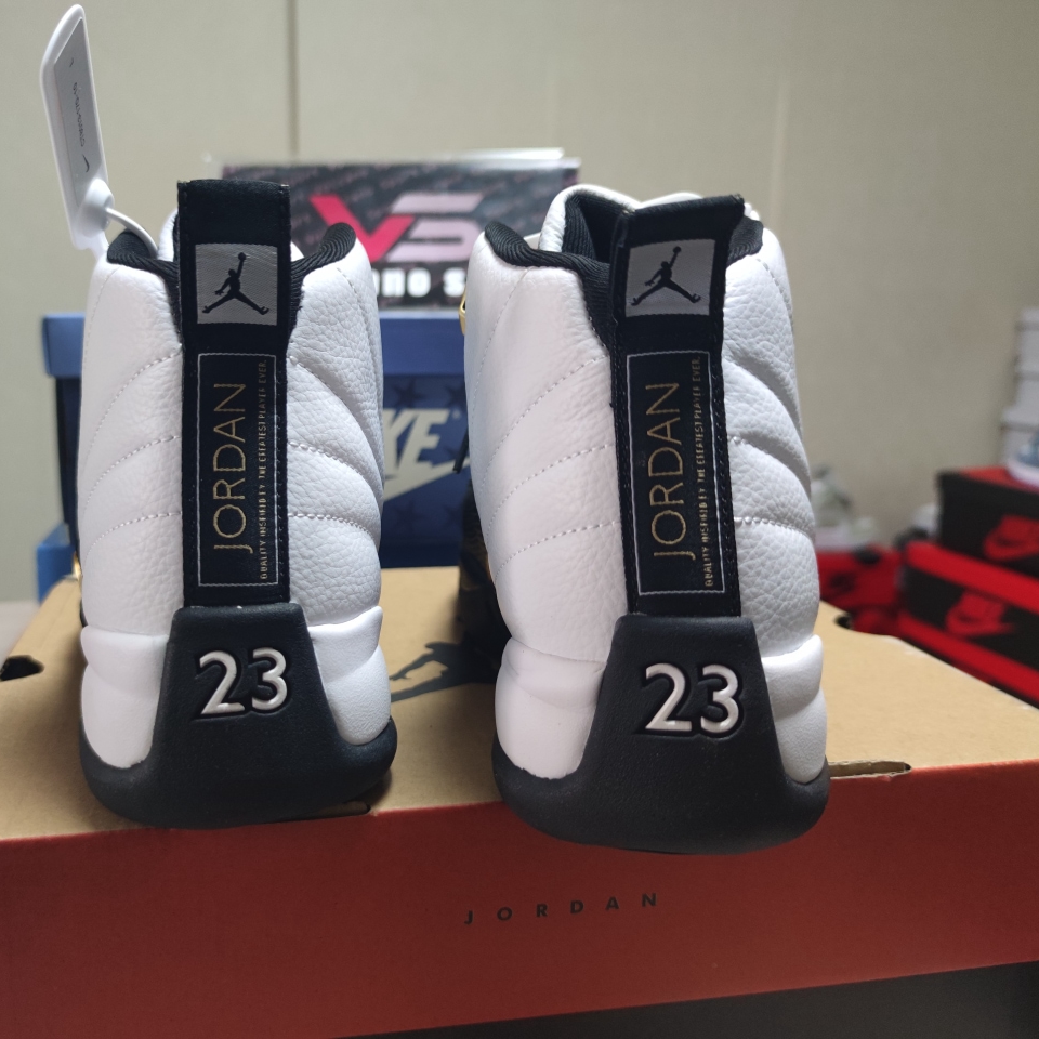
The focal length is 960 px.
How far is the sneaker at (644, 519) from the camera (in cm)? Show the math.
Edge pixels: (623, 196), (668, 850)
True size across the view ~ 24.4 cm
Size in the image = sqrt((668 - 623)**2 + (850 - 196)**2) = 656 px
Depth = focal length * true size / size in the image = 960 * 24.4 / 656 = 35.7 cm
